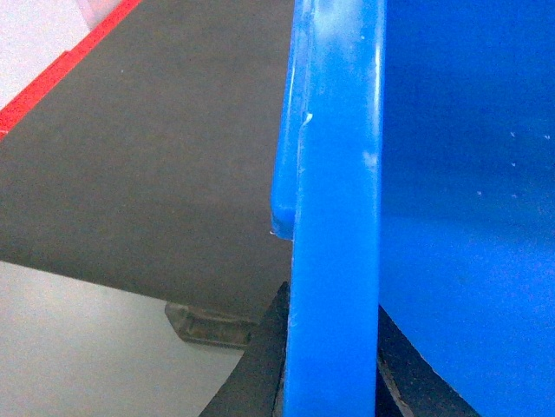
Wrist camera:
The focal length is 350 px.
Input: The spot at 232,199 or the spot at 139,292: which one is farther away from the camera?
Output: the spot at 232,199
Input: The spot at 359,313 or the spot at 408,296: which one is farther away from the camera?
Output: the spot at 408,296
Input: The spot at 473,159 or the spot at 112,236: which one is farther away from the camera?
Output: the spot at 112,236
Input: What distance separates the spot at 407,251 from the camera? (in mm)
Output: 231 mm
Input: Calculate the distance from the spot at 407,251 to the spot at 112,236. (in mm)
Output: 345 mm
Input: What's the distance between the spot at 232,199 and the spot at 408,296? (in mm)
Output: 296 mm
